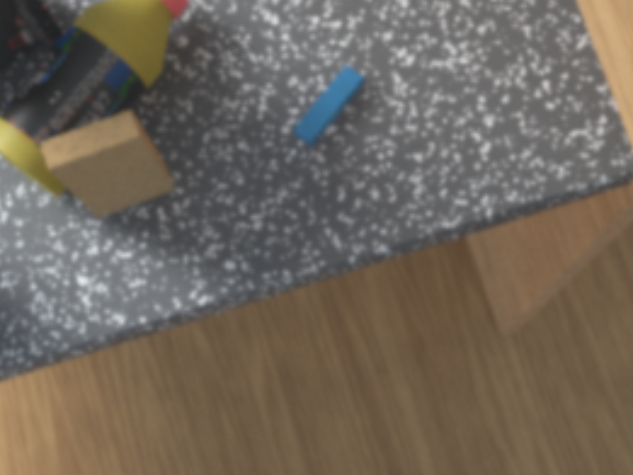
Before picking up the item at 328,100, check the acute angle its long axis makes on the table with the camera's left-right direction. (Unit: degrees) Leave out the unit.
51

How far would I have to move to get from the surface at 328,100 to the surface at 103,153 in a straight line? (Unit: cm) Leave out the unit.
15.0

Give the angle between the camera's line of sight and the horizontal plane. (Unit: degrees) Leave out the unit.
76

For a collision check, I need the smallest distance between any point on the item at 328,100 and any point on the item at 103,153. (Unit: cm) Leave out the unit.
7.9

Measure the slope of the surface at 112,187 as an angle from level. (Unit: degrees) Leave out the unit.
90

